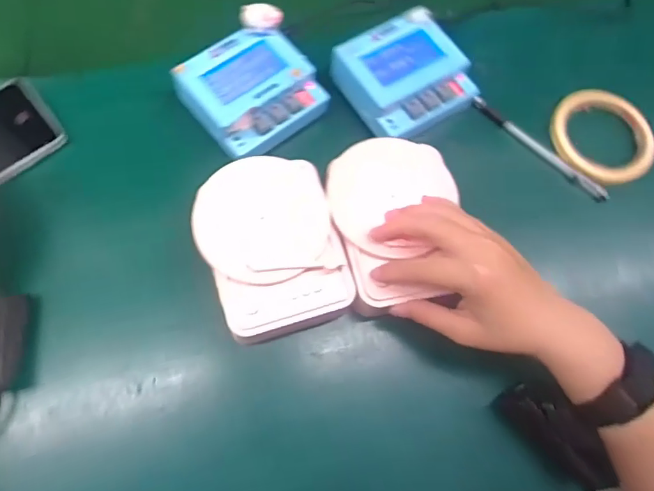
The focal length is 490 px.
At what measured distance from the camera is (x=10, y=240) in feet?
1.418

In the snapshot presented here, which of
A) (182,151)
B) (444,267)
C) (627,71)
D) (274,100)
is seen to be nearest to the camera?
(444,267)

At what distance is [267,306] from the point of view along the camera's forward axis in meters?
0.360

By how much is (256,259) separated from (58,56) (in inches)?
16.57

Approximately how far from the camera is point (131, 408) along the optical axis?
0.363 metres

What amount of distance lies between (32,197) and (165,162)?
0.127 metres

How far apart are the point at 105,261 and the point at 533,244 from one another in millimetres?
412

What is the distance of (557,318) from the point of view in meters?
0.335

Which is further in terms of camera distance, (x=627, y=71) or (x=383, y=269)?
(x=627, y=71)

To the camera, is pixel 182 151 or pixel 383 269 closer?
pixel 383 269

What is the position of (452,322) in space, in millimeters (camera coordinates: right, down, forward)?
(87, 52, 350)

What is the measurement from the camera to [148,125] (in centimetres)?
47.9

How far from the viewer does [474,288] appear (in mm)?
326

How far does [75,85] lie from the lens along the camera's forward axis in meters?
0.444

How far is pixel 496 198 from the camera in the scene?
463 mm

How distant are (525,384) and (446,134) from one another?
0.758 feet

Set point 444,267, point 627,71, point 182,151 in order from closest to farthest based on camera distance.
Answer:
1. point 444,267
2. point 182,151
3. point 627,71

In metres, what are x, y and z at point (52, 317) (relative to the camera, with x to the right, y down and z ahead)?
(-0.261, 0.067, 0.460)

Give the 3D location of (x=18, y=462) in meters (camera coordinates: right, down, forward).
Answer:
(-0.219, 0.152, 0.352)

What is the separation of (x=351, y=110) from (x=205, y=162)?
0.163 metres

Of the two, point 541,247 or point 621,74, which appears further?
point 621,74

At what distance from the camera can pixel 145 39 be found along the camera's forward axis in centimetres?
57.8

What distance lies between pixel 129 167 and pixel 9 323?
0.190 meters
